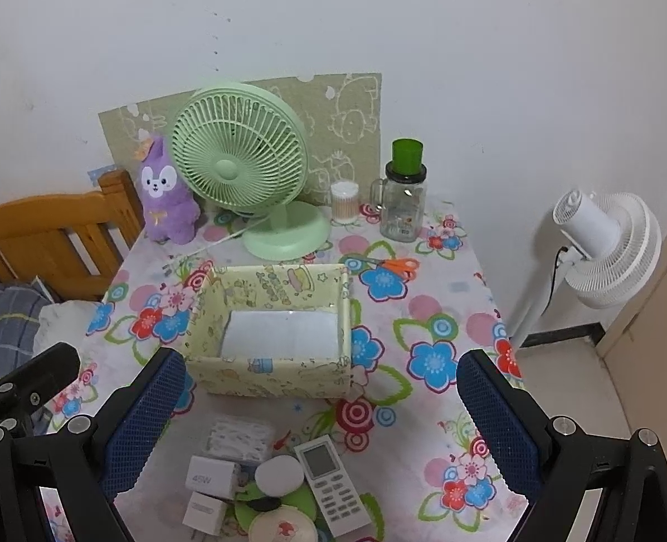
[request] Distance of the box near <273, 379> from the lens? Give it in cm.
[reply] about 38.1 cm
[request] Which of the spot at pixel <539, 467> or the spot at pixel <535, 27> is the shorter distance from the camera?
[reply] the spot at pixel <539, 467>
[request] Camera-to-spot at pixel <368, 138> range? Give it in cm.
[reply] about 64.9 cm
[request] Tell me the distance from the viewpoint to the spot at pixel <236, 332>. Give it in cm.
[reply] about 49.8 cm
